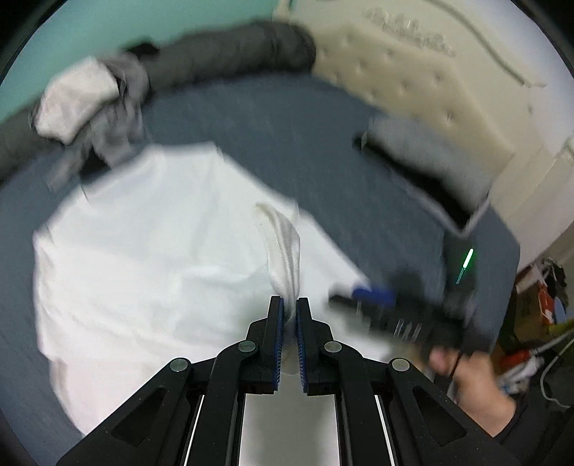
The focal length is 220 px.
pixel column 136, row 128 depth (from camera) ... 44.8 cm.
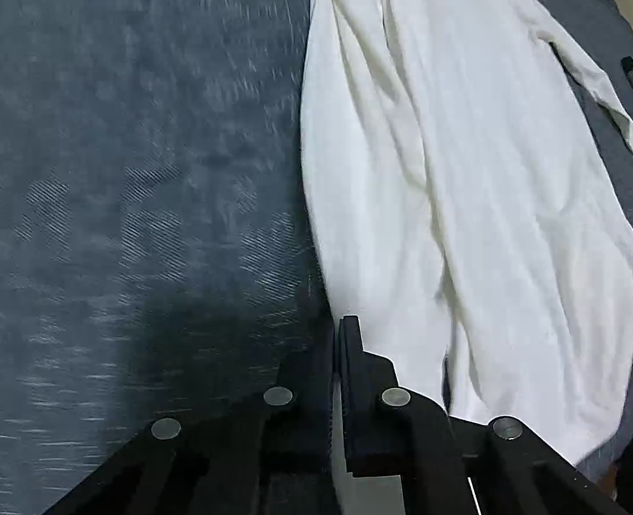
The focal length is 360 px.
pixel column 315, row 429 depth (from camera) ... 7.6 cm.
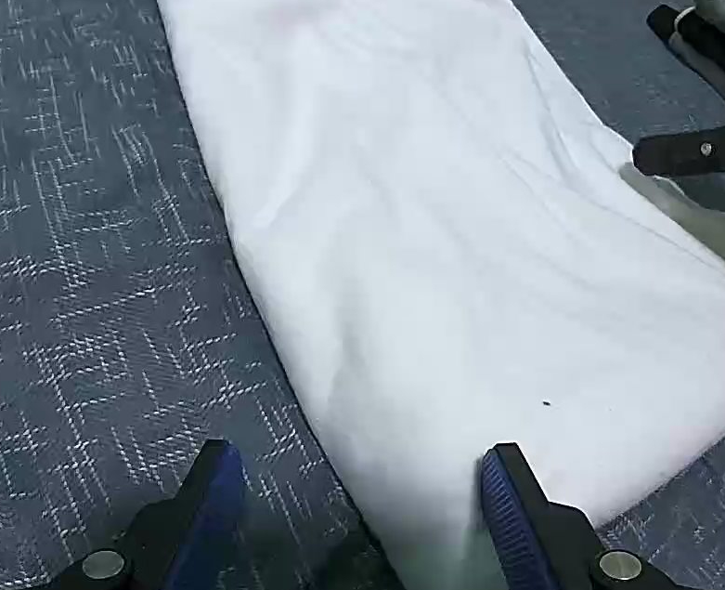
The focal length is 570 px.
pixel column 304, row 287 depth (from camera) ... 15.5 cm.
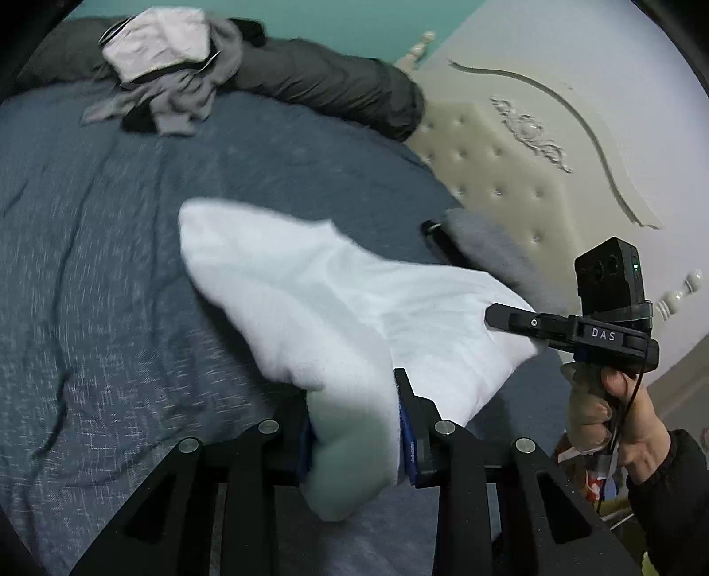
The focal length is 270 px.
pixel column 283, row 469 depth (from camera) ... 6.2 cm.
